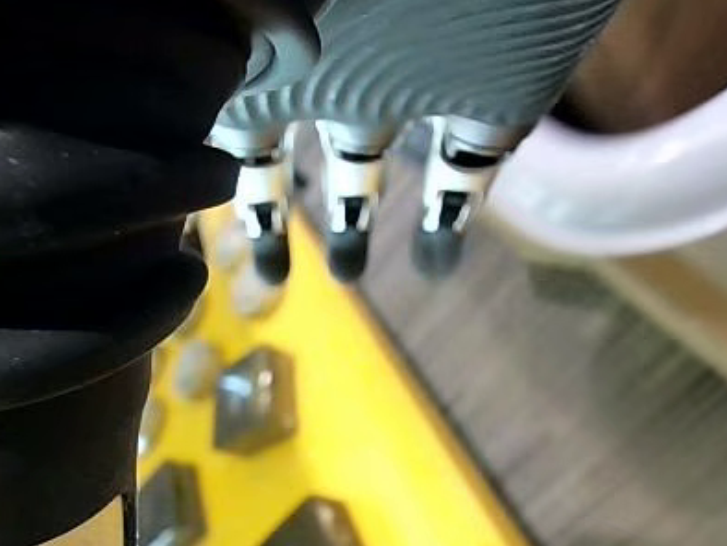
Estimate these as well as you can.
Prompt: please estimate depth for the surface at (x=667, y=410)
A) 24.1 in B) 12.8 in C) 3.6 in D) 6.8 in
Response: A

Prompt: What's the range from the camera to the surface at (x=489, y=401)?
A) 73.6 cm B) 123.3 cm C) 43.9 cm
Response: A

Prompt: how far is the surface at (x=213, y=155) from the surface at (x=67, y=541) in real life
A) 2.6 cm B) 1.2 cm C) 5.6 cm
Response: C

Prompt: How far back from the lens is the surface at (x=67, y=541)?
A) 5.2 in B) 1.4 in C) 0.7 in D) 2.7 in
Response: D

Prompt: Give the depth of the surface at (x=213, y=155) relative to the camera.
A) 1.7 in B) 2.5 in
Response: B

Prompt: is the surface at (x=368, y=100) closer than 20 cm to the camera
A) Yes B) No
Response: A

